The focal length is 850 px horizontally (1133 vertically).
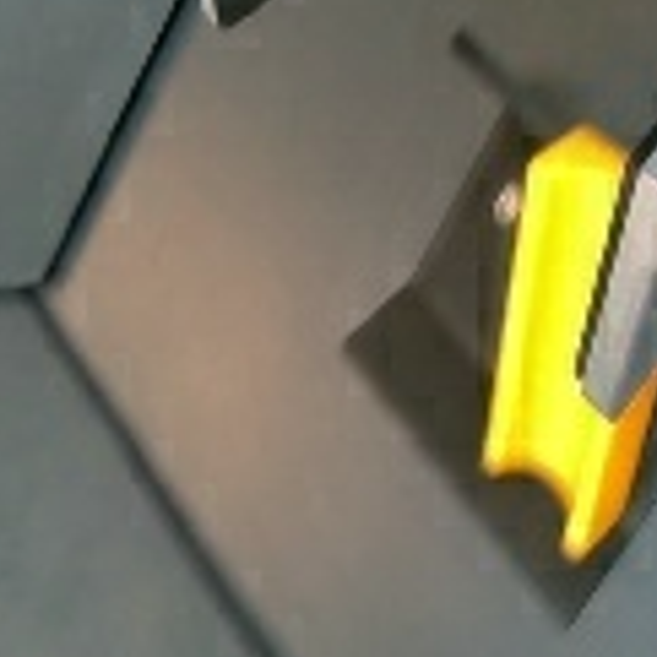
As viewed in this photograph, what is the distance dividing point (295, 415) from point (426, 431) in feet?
0.288

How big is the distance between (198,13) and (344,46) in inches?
3.39

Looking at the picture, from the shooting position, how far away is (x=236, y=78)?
0.416 meters

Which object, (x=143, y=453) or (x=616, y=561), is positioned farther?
(x=143, y=453)

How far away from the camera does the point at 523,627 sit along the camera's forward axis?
34.4cm

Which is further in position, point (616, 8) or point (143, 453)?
point (143, 453)

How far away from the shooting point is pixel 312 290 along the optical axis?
0.394 m

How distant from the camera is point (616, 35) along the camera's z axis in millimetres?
328

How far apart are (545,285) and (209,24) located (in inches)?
8.73

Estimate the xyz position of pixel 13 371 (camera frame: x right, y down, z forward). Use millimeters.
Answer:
(-166, 17, 458)

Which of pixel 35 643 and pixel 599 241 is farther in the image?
pixel 35 643

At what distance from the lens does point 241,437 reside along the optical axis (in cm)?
41.2

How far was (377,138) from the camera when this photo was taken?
379mm

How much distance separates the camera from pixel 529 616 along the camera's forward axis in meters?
0.343

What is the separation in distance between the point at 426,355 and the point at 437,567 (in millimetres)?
71

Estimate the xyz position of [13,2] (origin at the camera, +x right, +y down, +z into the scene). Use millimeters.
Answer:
(-153, -120, 419)

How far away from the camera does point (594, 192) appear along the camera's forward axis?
25.8cm

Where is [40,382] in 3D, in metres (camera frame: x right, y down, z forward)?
(-0.151, 0.021, 0.456)

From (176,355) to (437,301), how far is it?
0.144m

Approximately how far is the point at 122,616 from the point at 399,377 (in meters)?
0.164

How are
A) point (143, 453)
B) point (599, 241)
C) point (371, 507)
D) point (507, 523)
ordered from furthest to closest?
point (143, 453) → point (371, 507) → point (507, 523) → point (599, 241)

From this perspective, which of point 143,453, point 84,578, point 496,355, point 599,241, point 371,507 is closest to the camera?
point 599,241

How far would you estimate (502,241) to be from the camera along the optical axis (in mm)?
343
